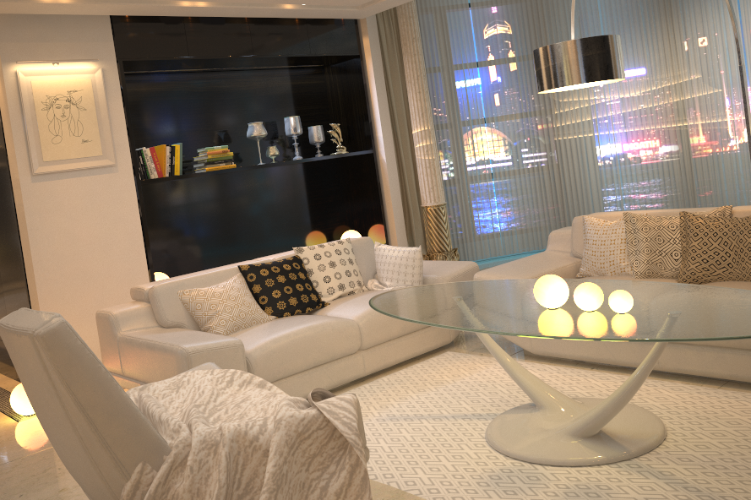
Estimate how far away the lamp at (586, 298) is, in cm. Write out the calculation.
Endpoints: (573, 296), (604, 296)
True span ≈ 12.4 cm
Apparent span = 604 - 573 = 31 px
Focal length ≈ 750 px
Depth = focal length * true span / apparent span = 750 * 12.4 / 31 = 300.0 cm
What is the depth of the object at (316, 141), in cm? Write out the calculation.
Endpoints: (314, 125), (320, 156)
True span ≈ 30.2 cm
Apparent span = sqrt((320 - 314)^2 + (156 - 125)^2) = 32 px
Depth = focal length * true span / apparent span = 750 * 30.2 / 32 = 707.8 cm
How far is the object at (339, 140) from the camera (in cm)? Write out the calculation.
Endpoints: (334, 123), (339, 153)
True span ≈ 29.6 cm
Apparent span = sqrt((339 - 334)^2 + (153 - 123)^2) = 30 px
Depth = focal length * true span / apparent span = 750 * 29.6 / 30 = 740.0 cm
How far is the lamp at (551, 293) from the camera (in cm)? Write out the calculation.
Endpoints: (532, 291), (569, 291)
True span ≈ 15.4 cm
Apparent span = 569 - 532 = 37 px
Depth = focal length * true span / apparent span = 750 * 15.4 / 37 = 312.2 cm
